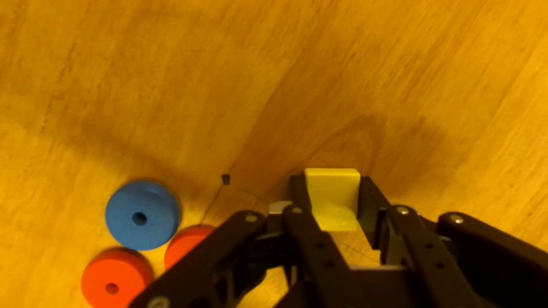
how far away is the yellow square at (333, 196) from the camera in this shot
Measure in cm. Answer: 16.3
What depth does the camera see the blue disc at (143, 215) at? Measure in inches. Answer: 6.8
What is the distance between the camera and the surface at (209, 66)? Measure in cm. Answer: 15.8
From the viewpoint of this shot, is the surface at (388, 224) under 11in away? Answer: Yes
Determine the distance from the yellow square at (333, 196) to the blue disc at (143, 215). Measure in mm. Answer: 103
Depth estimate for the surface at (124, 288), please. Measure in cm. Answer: 17.5
